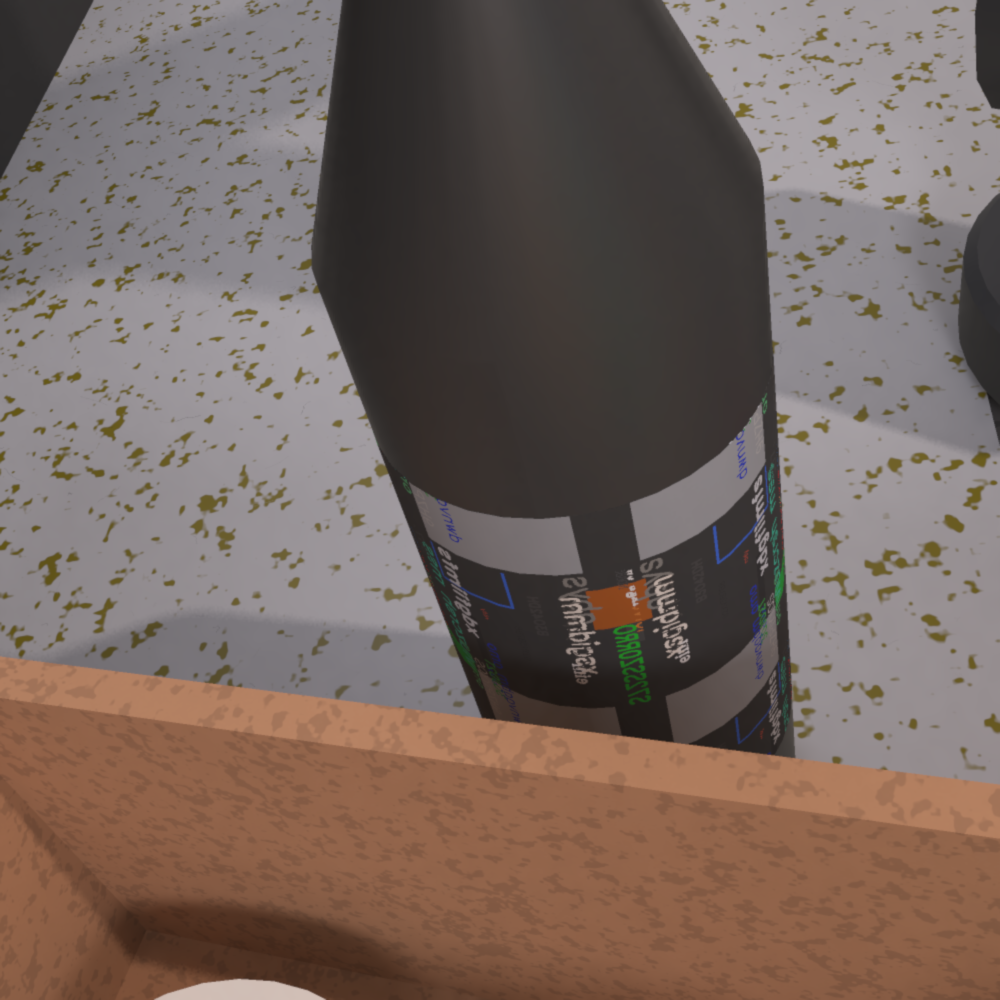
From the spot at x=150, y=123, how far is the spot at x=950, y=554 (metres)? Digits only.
0.468
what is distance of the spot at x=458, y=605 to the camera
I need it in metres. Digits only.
0.249
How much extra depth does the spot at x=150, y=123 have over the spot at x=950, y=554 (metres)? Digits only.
0.278
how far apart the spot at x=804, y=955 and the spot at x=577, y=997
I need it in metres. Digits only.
0.070
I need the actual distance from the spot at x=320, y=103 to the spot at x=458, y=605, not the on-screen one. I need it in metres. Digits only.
0.448
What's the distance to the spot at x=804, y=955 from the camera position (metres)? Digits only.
0.242
